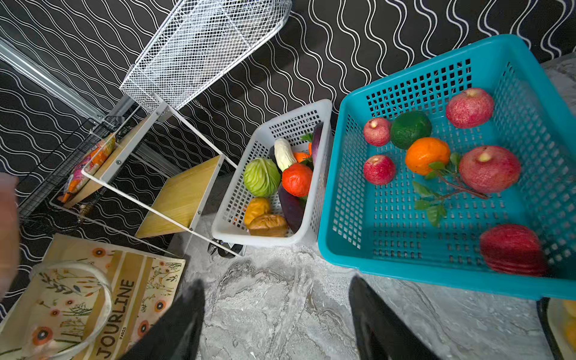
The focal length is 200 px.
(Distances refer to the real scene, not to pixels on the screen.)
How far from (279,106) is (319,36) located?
19.3 centimetres

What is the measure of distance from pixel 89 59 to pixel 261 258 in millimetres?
720

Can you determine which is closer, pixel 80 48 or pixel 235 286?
pixel 235 286

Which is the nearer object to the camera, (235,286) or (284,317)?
(284,317)

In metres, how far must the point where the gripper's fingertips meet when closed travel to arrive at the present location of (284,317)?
0.34

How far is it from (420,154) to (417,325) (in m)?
0.23

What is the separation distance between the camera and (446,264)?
27.6 cm

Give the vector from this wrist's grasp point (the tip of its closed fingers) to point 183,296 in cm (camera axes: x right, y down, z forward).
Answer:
(-3.6, -0.5, -1.5)

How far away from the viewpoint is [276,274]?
42.9 centimetres

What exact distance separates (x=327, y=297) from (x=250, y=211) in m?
0.24

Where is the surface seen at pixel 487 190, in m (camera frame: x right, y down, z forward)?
(0.287, 0.021, 0.274)

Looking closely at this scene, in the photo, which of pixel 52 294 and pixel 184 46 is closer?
pixel 184 46

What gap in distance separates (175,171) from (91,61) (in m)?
0.45

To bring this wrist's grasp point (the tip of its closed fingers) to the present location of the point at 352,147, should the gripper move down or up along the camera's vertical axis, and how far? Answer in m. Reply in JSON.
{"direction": "up", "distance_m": 0.102}

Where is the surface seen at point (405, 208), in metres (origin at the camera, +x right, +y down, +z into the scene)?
(0.220, 0.055, 0.344)

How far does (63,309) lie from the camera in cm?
41.0

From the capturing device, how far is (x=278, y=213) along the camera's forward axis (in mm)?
521

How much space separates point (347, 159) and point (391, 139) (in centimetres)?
10.1

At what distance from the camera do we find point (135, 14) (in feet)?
1.54

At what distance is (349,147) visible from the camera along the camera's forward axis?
0.40 meters

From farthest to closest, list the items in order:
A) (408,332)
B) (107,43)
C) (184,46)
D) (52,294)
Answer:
(107,43) > (52,294) > (184,46) > (408,332)

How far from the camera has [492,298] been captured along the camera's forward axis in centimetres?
23.9

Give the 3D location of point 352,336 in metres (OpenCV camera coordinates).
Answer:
(0.110, 0.224, 0.297)

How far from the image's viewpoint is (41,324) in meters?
0.37

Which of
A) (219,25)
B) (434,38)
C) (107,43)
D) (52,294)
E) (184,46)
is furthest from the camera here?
(107,43)

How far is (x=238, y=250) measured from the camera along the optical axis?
524mm

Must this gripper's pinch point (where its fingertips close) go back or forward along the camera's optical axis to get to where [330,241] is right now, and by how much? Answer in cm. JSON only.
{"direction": "forward", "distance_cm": 19.8}
